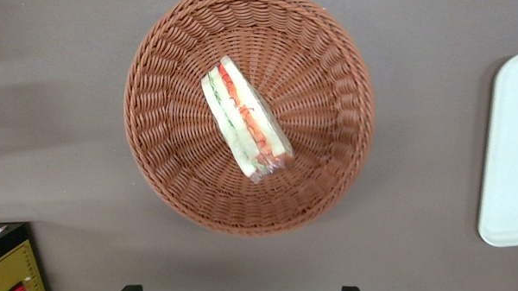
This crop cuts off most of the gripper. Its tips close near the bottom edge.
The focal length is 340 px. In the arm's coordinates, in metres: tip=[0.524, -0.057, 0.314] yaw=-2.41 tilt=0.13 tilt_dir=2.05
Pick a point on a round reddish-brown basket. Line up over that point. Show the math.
Round reddish-brown basket: at (164, 154)
Spot straight below the gripper: (267, 155)
Offset right in the image ~ -0.132 m
Offset up in the image ~ 0.008 m
Image right, in the arm's axes = (cos(yaw), sin(yaw)) = (cos(-2.41), sin(-2.41)) = (-0.744, -0.668)
Image up, in the arm's axes = (-sin(yaw), cos(yaw)) = (0.668, -0.744)
Move = offset right * image right + offset up * image up = -0.132 * (-0.744, -0.668) + 0.008 * (0.668, -0.744) = (0.104, 0.082) m
New position = tip + move = (0.524, -0.057) + (0.104, 0.082) = (0.628, 0.025) m
Length of the move = sqrt(0.104**2 + 0.082**2) = 0.132 m
Lined up before moving (within 0.02 m)? 0.132 >= 0.02, so no
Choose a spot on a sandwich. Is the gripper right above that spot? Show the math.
Sandwich: at (245, 121)
Spot straight below the gripper: (267, 155)
Offset right in the image ~ -0.018 m
Offset up in the image ~ 0.058 m
Image right, in the arm's axes = (cos(yaw), sin(yaw)) = (cos(-2.41), sin(-2.41)) = (-0.744, -0.668)
Image up, in the arm's axes = (-sin(yaw), cos(yaw)) = (0.668, -0.744)
Move = offset right * image right + offset up * image up = -0.018 * (-0.744, -0.668) + 0.058 * (0.668, -0.744) = (0.052, -0.031) m
New position = tip + move = (0.524, -0.057) + (0.052, -0.031) = (0.576, -0.088) m
Length of the move = sqrt(0.052**2 + (-0.031)**2) = 0.061 m
Lined up (within 0.02 m)? 0.061 >= 0.02, so no
